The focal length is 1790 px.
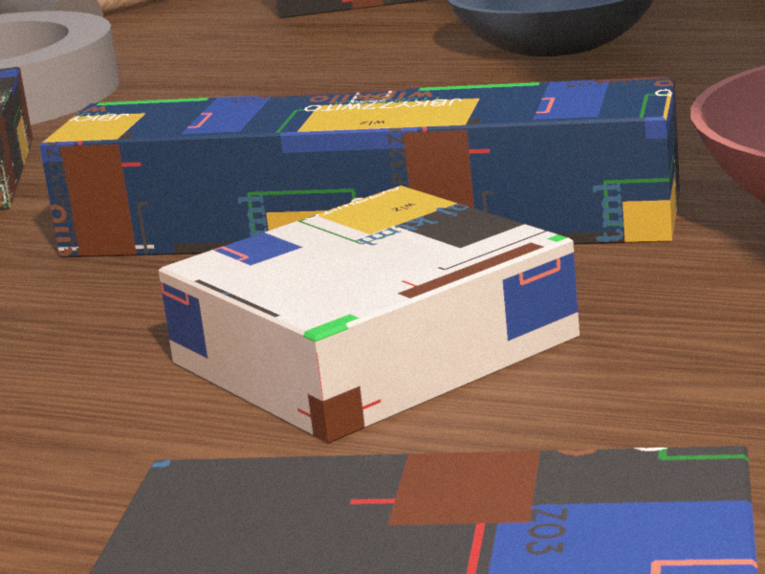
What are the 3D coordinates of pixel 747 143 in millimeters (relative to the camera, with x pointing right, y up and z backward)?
(110, 43, -539)

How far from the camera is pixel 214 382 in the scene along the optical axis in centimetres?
45.4

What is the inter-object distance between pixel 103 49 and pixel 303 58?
0.086 meters

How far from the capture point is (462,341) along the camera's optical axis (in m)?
0.434

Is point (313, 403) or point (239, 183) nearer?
point (313, 403)

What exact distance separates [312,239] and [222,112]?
0.334 feet

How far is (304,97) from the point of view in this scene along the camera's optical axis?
0.561 meters

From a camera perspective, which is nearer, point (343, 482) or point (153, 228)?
point (343, 482)

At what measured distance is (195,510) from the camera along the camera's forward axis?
32.1cm

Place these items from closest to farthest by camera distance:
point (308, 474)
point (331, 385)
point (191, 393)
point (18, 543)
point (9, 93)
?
1. point (308, 474)
2. point (18, 543)
3. point (331, 385)
4. point (191, 393)
5. point (9, 93)

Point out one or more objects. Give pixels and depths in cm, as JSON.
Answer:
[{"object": "bowl", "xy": [549, 25], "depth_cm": 69.7}]

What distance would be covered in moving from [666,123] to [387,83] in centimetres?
22.5

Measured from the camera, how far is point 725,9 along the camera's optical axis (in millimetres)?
768

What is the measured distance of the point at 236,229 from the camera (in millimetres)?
541

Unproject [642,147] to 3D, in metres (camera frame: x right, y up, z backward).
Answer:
(0.073, 0.039, -0.506)

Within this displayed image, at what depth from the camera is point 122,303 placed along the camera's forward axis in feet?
1.692

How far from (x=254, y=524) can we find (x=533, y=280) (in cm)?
14.9

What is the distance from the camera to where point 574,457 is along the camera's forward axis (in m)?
0.325
